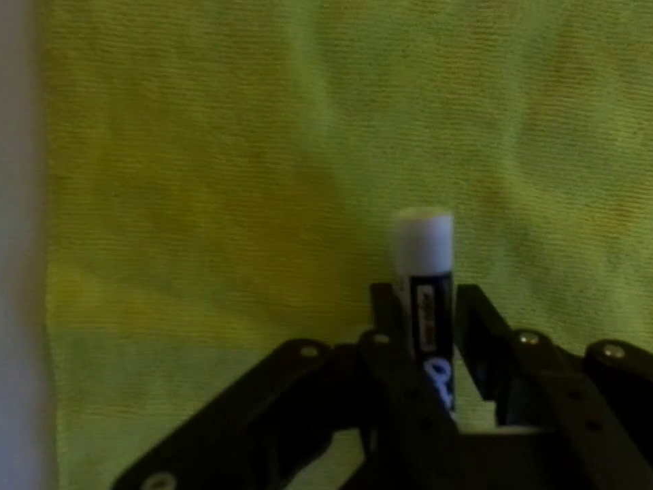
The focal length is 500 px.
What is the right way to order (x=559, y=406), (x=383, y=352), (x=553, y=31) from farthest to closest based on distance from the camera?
(x=553, y=31), (x=383, y=352), (x=559, y=406)

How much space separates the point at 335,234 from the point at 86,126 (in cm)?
9.3

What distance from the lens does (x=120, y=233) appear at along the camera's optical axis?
179mm

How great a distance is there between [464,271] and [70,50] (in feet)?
0.51

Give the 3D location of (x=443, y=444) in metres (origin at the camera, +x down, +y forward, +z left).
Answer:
(0.033, 0.083, -0.020)

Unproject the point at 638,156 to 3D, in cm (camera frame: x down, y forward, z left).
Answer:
(-3.2, 17.9, -11.3)

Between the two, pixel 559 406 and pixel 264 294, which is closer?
pixel 559 406

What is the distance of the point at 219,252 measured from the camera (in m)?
0.18

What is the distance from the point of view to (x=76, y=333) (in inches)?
7.31

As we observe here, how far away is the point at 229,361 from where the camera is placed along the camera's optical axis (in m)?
0.19

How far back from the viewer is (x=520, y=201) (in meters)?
0.18

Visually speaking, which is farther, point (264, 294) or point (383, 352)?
point (264, 294)

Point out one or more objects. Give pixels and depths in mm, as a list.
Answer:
- marker [422,242]: 156 mm

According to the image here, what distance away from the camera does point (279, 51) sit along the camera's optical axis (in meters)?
0.17

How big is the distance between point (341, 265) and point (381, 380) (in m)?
0.08

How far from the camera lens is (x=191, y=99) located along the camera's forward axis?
0.17 meters

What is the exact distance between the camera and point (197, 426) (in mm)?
95

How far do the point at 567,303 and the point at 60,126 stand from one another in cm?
19.1
